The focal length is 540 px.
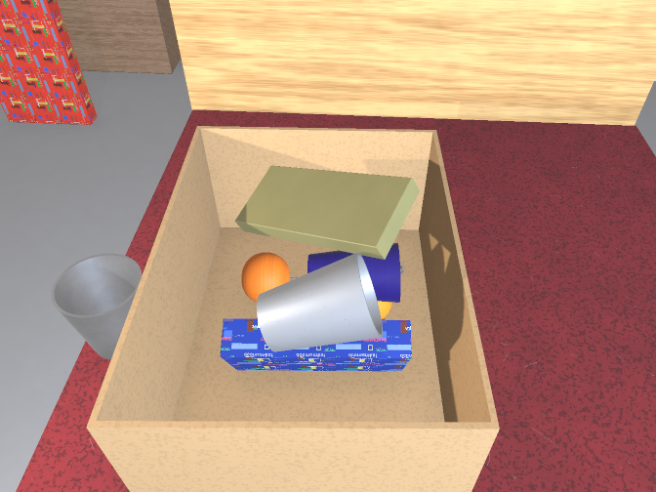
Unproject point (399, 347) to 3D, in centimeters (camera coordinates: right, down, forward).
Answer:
(7.2, 10.1, 53.6)

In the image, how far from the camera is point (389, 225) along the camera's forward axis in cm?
49.6

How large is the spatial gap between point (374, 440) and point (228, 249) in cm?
42.2

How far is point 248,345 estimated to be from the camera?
21.29 inches

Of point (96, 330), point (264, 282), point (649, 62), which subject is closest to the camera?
point (96, 330)

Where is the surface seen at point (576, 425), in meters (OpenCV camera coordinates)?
(0.268, 0.194, 0.571)

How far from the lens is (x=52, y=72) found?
2246 millimetres

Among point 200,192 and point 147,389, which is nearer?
point 147,389

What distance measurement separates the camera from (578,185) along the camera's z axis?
2.838ft

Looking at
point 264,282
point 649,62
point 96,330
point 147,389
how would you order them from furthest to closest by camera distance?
point 649,62 → point 264,282 → point 96,330 → point 147,389

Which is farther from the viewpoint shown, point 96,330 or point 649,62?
point 649,62

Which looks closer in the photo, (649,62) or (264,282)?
(264,282)

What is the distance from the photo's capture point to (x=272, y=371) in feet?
2.043

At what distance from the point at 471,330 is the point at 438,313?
0.156 meters

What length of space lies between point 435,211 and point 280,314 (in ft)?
0.837

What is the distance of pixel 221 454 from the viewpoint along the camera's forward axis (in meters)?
0.427

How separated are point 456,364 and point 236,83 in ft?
2.360

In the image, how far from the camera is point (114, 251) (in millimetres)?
1856

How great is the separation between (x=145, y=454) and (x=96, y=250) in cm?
157.3

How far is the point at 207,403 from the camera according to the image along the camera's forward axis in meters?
0.595

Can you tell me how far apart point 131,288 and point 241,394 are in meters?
0.184

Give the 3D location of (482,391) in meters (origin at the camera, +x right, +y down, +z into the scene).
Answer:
(0.122, 0.115, 0.420)

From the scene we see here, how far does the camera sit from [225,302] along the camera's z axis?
2.286 feet
